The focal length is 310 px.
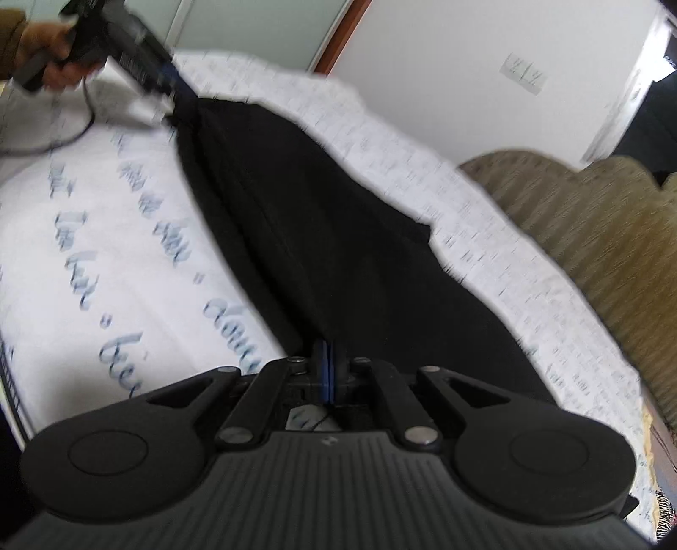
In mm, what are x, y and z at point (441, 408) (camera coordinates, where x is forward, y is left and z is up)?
(70, -27, -33)

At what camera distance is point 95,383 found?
0.336 ft

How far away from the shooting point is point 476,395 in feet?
0.243

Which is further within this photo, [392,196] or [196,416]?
[392,196]

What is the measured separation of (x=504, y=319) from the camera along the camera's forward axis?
32.6cm

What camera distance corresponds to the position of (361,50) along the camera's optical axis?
122.2 centimetres

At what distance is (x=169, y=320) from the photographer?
145mm

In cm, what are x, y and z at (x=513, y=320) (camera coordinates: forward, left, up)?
(33.8, -21.8, -5.7)

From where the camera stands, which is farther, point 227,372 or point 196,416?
point 227,372

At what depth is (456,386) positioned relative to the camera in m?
0.080

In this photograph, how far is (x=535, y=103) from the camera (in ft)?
3.005

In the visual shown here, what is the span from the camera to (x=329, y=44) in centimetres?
124.2

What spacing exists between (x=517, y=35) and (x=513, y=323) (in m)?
1.270

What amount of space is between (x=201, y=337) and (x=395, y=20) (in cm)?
156.4

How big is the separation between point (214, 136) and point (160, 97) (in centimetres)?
8.8

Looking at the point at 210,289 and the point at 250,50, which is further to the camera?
the point at 250,50

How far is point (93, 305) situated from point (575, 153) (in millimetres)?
1378
